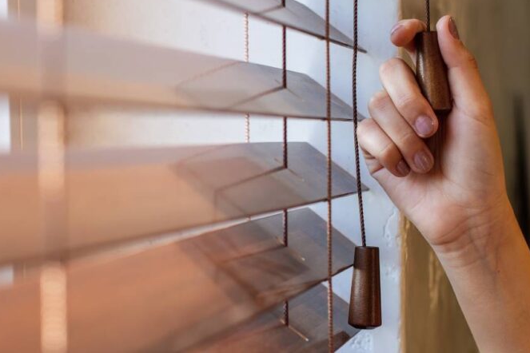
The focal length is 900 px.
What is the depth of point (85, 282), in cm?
38.4
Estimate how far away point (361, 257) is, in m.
0.531
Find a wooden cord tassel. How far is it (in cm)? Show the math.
Pixel: (432, 73)
Opposite edges: (423, 32), (442, 114)
Size in the image = √((442 − 423)² + (114 − 32)²) = 84 px
Actual size ≈ 5.0 cm
Distance = focal length × actual size ÷ size in the image = 900 × 5.0 ÷ 84 = 53.6 cm
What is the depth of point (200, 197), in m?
0.429
